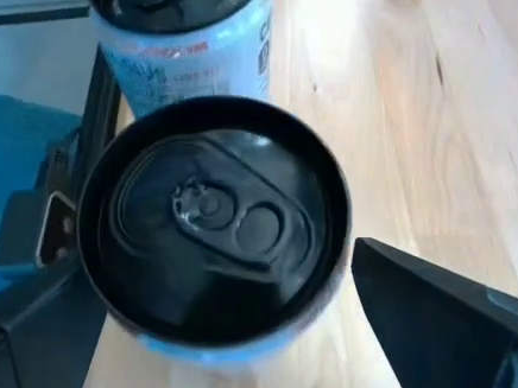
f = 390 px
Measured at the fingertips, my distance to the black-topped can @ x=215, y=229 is 0.9 inches.
